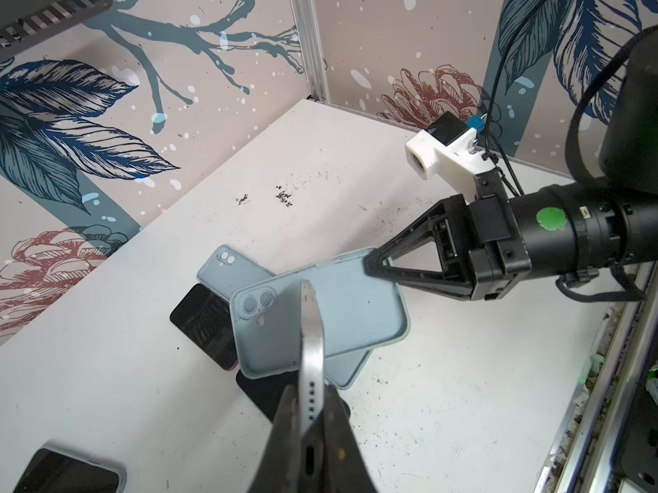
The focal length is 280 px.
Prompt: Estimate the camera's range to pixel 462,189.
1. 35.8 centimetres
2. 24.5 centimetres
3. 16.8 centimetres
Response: 2. 24.5 centimetres

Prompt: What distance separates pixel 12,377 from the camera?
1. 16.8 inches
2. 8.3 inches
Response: 1. 16.8 inches

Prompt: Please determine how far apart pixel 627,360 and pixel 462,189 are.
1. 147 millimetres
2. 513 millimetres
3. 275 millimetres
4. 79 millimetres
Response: 3. 275 millimetres

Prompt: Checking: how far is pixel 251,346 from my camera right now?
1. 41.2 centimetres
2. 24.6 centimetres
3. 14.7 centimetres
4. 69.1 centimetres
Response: 2. 24.6 centimetres

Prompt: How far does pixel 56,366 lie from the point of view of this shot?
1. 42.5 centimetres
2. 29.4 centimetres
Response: 1. 42.5 centimetres

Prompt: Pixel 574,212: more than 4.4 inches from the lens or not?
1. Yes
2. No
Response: 1. Yes

